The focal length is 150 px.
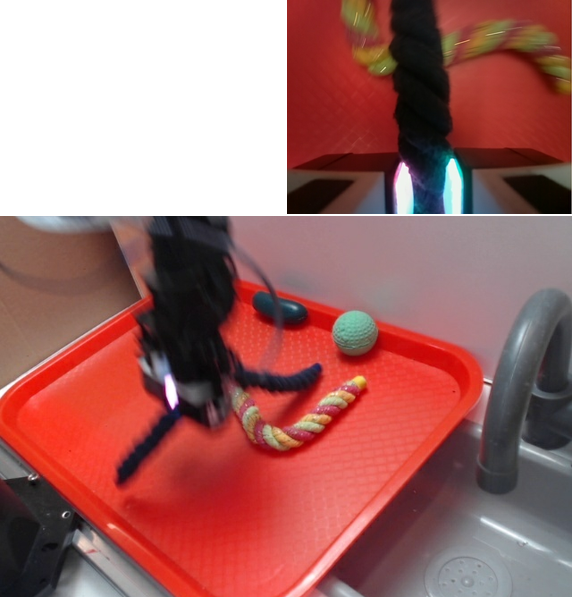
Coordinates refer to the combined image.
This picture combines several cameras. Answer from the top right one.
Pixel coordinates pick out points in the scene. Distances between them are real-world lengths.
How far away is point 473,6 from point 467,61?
1.43 inches

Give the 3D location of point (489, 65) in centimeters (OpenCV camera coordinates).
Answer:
(4.8, -3.2, 10.4)

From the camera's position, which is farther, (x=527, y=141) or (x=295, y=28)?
(x=527, y=141)

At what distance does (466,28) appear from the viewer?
9.7 cm

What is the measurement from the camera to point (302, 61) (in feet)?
0.324

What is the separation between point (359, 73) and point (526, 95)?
0.414ft

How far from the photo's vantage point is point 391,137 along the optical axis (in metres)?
0.111

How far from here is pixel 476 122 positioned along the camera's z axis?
0.112 meters

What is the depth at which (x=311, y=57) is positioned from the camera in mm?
99

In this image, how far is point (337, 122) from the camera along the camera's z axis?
4.27 inches

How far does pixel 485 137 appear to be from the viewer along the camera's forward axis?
0.378 feet

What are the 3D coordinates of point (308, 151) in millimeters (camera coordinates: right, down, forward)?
(-92, 34, 111)

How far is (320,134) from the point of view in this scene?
0.109 meters

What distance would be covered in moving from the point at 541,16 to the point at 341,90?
158mm

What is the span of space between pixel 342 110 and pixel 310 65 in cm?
4.0

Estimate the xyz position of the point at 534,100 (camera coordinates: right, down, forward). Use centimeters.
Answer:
(8.9, -0.7, 11.1)

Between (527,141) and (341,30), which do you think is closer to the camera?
(341,30)

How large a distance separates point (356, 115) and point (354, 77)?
0.028 m

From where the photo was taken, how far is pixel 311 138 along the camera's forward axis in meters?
0.110

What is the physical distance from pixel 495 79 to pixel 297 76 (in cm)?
14.6
